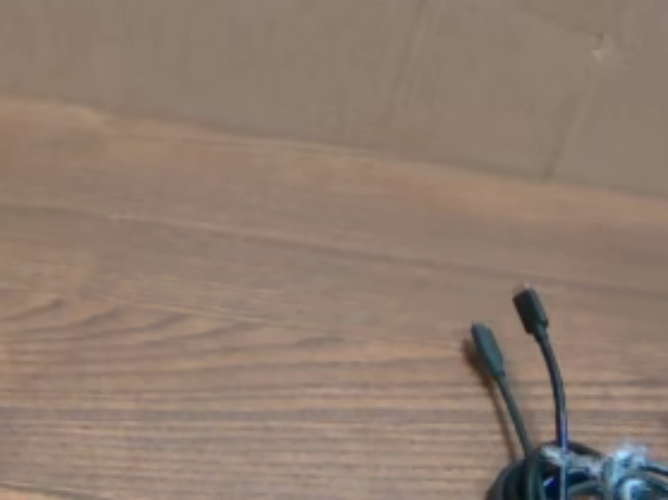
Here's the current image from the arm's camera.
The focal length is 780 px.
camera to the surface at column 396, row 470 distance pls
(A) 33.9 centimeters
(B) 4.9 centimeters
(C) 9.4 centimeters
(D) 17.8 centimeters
(A)
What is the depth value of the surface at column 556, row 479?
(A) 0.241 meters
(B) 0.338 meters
(B)
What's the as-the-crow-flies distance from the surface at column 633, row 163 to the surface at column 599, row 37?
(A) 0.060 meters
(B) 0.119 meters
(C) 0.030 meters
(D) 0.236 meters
(B)
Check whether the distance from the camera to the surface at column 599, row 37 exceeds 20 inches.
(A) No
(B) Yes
(B)
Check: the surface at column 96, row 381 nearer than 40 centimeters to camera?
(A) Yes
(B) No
(A)
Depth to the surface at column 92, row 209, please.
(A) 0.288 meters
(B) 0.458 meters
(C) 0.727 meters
(B)
